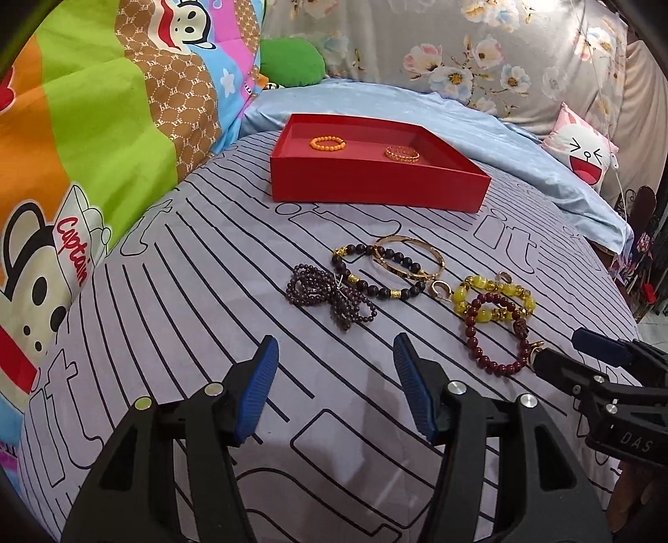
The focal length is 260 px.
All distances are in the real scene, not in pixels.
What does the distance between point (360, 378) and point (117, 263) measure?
22.3cm

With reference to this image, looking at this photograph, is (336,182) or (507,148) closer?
(336,182)

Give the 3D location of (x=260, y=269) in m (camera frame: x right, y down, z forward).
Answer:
(-0.053, -0.001, 0.181)

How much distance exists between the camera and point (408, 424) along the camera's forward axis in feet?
0.37

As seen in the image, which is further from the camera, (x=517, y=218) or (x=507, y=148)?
(x=507, y=148)

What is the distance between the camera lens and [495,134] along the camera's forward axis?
650mm

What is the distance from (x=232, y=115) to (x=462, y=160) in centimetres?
41.1

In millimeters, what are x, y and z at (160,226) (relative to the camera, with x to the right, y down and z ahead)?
(-167, -43, 205)

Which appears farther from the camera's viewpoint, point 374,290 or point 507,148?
point 507,148

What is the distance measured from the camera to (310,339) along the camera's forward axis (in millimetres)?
147

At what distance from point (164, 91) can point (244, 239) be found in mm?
275

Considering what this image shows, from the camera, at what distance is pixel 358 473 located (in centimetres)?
9.4

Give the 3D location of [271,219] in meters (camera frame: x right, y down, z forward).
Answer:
(-0.056, -0.046, 0.223)

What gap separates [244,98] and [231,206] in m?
0.39

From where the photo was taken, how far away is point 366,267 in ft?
0.63

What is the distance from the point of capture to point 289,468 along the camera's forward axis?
93 millimetres

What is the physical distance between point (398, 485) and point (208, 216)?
10.12 inches

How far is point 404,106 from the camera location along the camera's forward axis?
64.0 centimetres

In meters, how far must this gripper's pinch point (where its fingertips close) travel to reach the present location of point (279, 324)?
0.04

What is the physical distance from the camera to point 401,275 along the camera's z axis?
0.18 m

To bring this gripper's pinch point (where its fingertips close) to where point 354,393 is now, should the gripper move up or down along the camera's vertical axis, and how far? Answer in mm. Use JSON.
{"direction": "down", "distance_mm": 29}

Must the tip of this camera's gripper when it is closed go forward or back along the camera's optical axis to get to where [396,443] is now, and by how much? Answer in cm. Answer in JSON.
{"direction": "back", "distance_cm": 2.6}

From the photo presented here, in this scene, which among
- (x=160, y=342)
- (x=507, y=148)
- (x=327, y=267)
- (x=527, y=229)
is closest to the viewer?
(x=160, y=342)

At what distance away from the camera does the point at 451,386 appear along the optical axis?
73 mm

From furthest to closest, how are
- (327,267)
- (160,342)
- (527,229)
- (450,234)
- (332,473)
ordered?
(527,229)
(450,234)
(327,267)
(160,342)
(332,473)

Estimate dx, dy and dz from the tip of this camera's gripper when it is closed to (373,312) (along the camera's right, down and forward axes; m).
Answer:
(0.024, -0.010, 0.024)

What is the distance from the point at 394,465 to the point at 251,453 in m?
0.07
